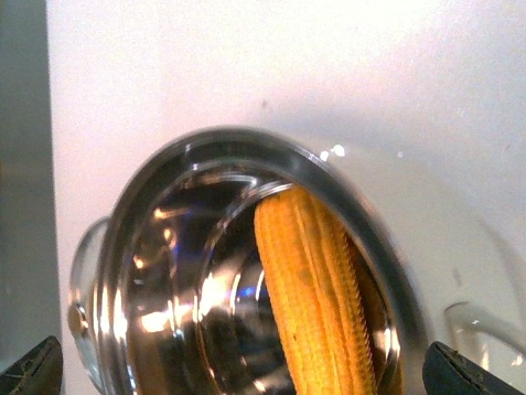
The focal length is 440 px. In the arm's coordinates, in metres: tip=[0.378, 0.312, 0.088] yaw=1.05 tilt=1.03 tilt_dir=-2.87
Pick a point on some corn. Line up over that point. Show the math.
Corn: at (302, 243)
Spot straight below the gripper: (428, 339)
Gap right in the picture ≈ -0.078 m
Gap up in the picture ≈ 0.048 m
Picture right, in the arm's axes = (cos(yaw), sin(yaw)) = (cos(1.05), sin(1.05)) = (0.498, 0.867)
Picture up, in the arm's axes = (-sin(yaw), cos(yaw)) = (-0.867, 0.498)
Move = gap right × picture right + gap up × picture up = -0.078 × (0.498, 0.867) + 0.048 × (-0.867, 0.498) = (-0.080, -0.044) m
New position = tip + move = (0.378, 0.312) + (-0.080, -0.044) = (0.298, 0.268) m
Distance to move = √((-0.080)² + (-0.044)²) = 0.091 m
Lined up to begin with (within 0.02 m)? 0.091 ≥ 0.02, so no
